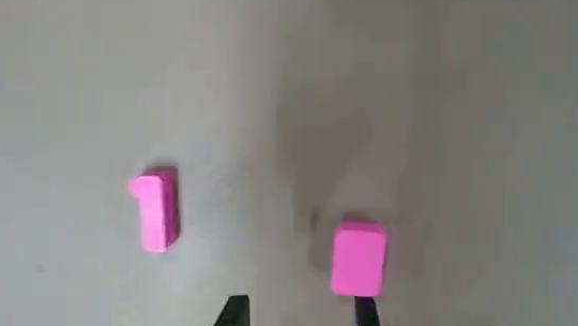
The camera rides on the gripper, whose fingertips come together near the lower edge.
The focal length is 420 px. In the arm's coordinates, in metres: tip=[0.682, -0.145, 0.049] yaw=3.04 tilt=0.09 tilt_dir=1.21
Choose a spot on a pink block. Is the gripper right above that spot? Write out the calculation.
Pink block: at (360, 258)
Spot straight below the gripper: (312, 262)
Gap right in the picture: about 0.022 m
Gap up in the picture: about 0.006 m
Picture right, in the arm's axes = (cos(yaw), sin(yaw)) = (cos(3.04), sin(3.04)) = (-0.995, 0.101)
Picture up, in the arm's axes = (-sin(yaw), cos(yaw)) = (-0.101, -0.995)
Move = gap right * picture right + gap up * picture up = 0.022 * (-0.995, 0.101) + 0.006 * (-0.101, -0.995) = (-0.022, -0.004) m
Target = tip + move = (0.682, -0.145) + (-0.022, -0.004) = (0.660, -0.149) m
Distance to move = sqrt((-0.022)^2 + (-0.004)^2) = 0.022 m
Lined up (within 0.02 m)? 0.022 >= 0.02, so no
